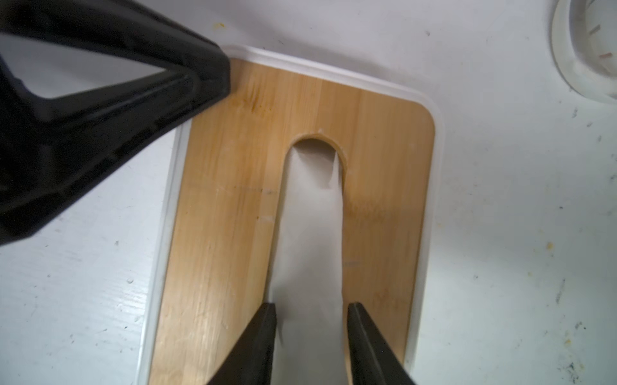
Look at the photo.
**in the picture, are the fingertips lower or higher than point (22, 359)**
Higher

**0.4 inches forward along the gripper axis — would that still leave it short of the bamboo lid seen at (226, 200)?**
Yep

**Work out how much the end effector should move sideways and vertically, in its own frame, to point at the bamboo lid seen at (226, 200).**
Left 1.5 inches, up 1.6 inches

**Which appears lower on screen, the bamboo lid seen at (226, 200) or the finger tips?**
The finger tips

